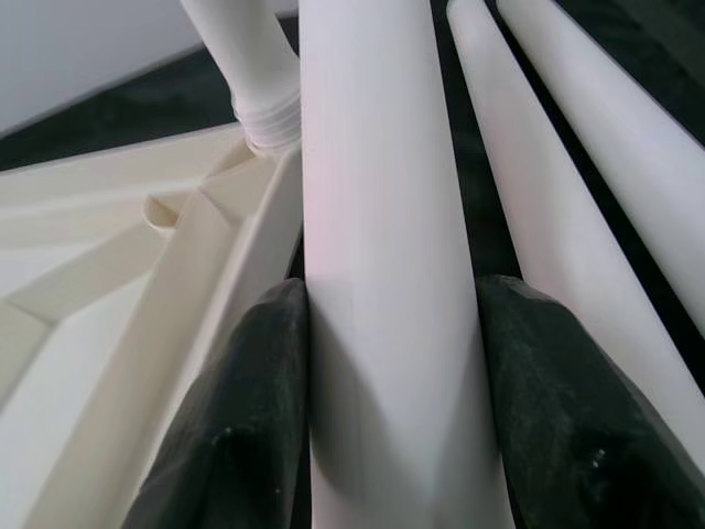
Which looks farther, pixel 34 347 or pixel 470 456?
pixel 34 347

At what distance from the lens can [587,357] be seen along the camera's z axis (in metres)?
0.062

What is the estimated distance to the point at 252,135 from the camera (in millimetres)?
227

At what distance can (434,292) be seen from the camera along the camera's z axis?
0.265 ft

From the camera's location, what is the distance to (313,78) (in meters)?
0.114

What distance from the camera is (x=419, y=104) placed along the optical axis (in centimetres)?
10.4

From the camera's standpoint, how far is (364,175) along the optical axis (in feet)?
0.305

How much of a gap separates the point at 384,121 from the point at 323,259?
0.112 feet

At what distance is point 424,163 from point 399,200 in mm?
13

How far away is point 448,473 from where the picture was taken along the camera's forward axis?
0.231 feet

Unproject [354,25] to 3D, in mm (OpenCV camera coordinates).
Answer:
(0, -58, 110)

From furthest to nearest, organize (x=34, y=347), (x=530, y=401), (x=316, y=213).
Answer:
(x=34, y=347), (x=316, y=213), (x=530, y=401)

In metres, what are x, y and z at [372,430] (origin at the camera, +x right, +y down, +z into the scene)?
(0.003, 0.028, 0.073)

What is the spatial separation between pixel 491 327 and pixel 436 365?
1.2 cm

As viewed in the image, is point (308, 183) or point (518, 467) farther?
point (308, 183)

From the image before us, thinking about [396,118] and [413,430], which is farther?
[396,118]

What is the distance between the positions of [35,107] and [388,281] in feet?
1.906

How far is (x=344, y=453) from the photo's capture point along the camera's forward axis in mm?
75

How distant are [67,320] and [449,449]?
0.265m

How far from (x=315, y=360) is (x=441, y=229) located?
35 mm

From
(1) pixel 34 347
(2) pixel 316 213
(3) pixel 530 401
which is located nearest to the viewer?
(3) pixel 530 401

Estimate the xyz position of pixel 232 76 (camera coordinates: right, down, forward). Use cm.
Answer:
(-6.2, -9.4, 22.9)

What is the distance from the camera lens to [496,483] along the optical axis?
0.074 meters
